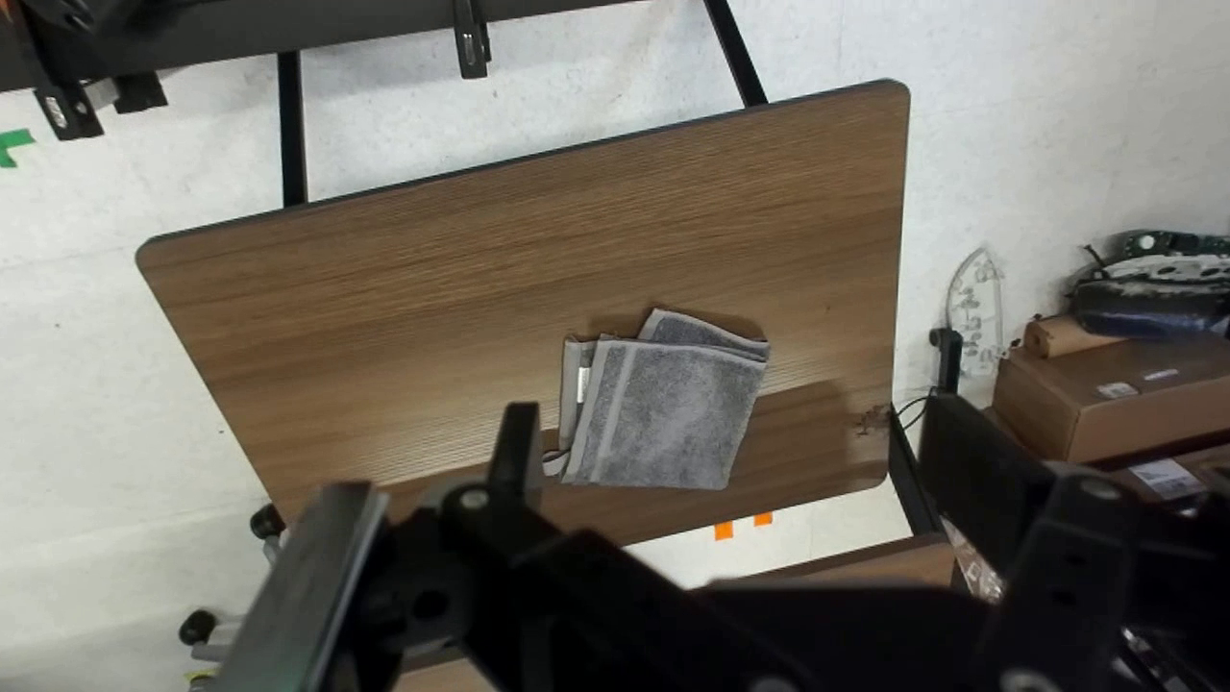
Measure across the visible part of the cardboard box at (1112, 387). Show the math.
Actual size ≈ 22.7 cm
Opposite edges: (1109, 345), (1117, 455)
Size in the image = √((1117 − 1109)² + (455 − 345)²) = 110 px
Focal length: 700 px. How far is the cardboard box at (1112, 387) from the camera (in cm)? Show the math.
Distance from the camera = focal length × actual size ÷ size in the image = 700 × 22.7 ÷ 110 = 144.5 cm
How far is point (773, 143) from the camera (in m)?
0.57
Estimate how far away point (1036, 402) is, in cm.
146.7
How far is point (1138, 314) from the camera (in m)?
1.41
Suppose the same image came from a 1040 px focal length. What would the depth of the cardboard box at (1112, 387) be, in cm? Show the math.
Distance from the camera = focal length × actual size ÷ size in the image = 1040 × 22.7 ÷ 110 = 214.6 cm
